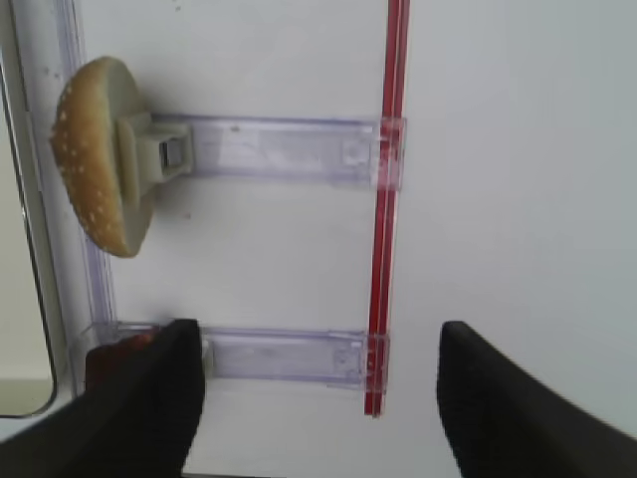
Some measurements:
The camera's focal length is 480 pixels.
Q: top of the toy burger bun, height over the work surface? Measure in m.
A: 0.082 metres.
